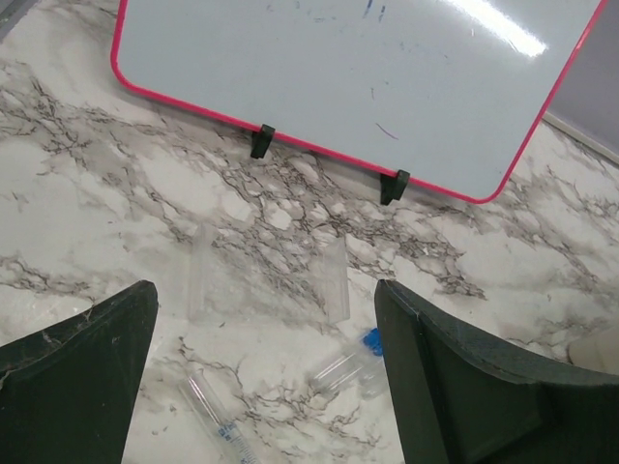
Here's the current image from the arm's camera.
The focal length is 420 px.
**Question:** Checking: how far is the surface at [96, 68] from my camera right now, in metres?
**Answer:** Roughly 0.38 metres

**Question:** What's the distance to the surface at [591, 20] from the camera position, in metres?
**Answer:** Roughly 0.41 metres

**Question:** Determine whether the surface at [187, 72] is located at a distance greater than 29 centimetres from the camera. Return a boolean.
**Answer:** True

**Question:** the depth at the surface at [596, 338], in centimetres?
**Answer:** Roughly 47 centimetres

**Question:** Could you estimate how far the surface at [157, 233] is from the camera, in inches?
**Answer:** Roughly 14 inches

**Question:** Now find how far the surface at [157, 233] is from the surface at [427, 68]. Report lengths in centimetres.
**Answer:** Roughly 30 centimetres

